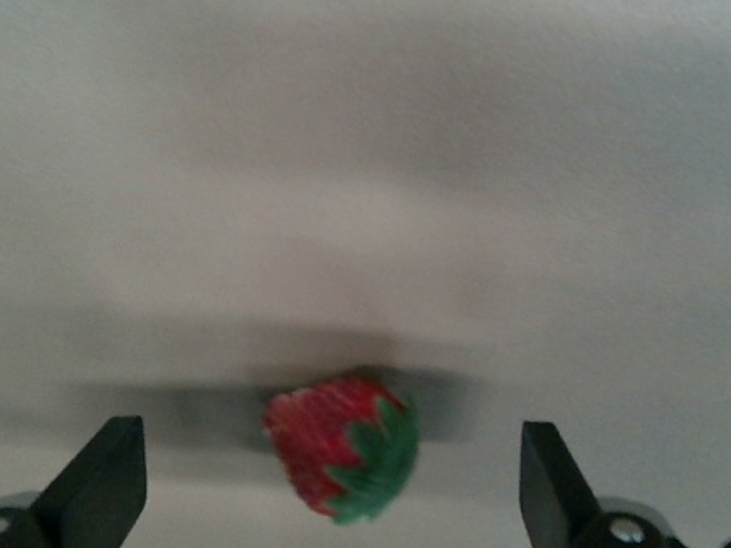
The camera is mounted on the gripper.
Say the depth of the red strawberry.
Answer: 13.9cm.
